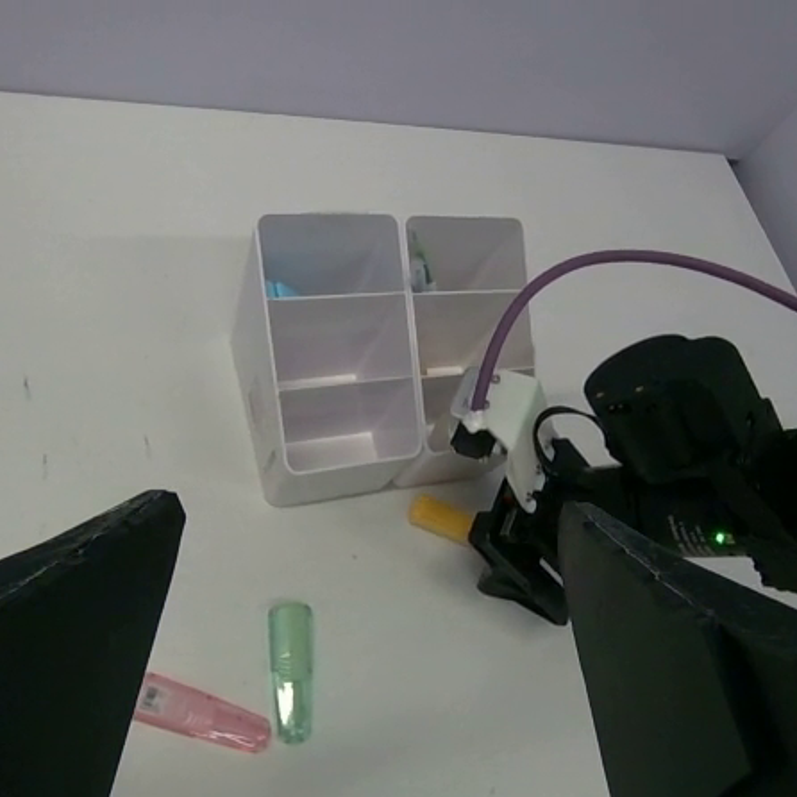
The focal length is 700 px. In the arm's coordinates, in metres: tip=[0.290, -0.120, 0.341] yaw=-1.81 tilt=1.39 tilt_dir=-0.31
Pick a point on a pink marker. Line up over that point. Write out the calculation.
Pink marker: at (176, 706)
Where the gripper would land: (197, 701)
Gap right in the image ≈ -0.011 m
Gap up in the image ≈ -0.004 m
Image right, in the arm's axes = (cos(yaw), sin(yaw)) = (cos(-1.81), sin(-1.81)) = (-0.237, -0.972)
Image up, in the arm's axes = (-sin(yaw), cos(yaw)) = (0.972, -0.237)
Move = gap right × image right + gap up × image up = -0.011 × (-0.237, -0.972) + (-0.004) × (0.972, -0.237) = (-0.001, 0.012) m
Goal = tip + move = (0.290, -0.120) + (-0.001, 0.012) = (0.289, -0.108) m
Length of the move = √((-0.001)² + 0.012²) = 0.012 m
Already lined up (within 0.02 m)? 0.012 < 0.02, so yes
